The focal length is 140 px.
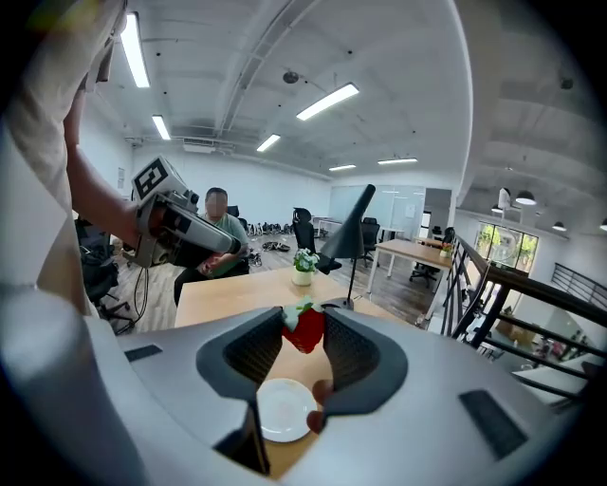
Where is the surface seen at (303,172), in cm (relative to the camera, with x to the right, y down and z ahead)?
(-9.5, -293.4, 586.8)

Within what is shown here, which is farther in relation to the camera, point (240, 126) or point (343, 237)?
point (240, 126)

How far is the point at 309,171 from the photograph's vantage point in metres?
5.773

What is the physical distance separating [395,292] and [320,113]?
4.289 meters

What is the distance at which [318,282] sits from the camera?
2.615 ft

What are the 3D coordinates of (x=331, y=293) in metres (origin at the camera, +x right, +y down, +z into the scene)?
(0.133, 0.275, 0.687)

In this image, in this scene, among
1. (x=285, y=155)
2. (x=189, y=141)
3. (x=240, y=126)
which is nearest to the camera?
(x=189, y=141)

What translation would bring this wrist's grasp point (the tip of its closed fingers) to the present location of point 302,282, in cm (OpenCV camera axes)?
(-1.0, 17.7, 63.5)

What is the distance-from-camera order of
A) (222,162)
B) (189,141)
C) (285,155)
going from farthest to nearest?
1. (285,155)
2. (222,162)
3. (189,141)

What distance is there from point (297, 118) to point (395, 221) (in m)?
4.596

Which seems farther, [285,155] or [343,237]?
[285,155]

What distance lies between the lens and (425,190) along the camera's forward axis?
375.4cm

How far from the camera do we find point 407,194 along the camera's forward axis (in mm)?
4231

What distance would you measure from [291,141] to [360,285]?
512.8 cm

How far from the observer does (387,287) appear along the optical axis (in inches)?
85.59

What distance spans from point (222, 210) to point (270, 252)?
247.8cm

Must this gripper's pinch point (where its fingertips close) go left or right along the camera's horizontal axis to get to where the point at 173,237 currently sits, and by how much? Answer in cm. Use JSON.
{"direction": "left", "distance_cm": 20.1}

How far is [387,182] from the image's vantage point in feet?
15.321

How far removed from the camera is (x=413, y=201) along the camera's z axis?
4.120m

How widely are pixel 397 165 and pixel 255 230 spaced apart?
5720 millimetres

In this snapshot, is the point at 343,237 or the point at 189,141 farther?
the point at 189,141

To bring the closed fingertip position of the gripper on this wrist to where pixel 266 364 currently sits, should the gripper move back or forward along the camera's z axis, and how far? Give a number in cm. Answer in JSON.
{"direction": "back", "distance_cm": 3.4}

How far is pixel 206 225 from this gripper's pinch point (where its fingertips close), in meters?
0.146

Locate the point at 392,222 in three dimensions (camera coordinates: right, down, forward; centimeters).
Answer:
(316.0, -61.3, 468.7)

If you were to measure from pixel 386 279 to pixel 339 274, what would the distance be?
0.925m

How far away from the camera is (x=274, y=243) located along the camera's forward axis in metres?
3.911

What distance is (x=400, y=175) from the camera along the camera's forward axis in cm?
427.7
